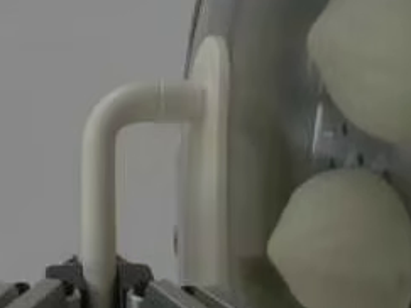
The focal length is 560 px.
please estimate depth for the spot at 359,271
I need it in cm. Somewhere near 25.9 centimetres.
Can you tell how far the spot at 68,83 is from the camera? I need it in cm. 52.8 centimetres or so.
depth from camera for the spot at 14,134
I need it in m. 0.508 metres or so.
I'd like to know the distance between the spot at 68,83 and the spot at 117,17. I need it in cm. approx 8.4 centimetres
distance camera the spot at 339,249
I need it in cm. 26.2 centimetres.
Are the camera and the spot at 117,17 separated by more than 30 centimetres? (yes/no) Yes.
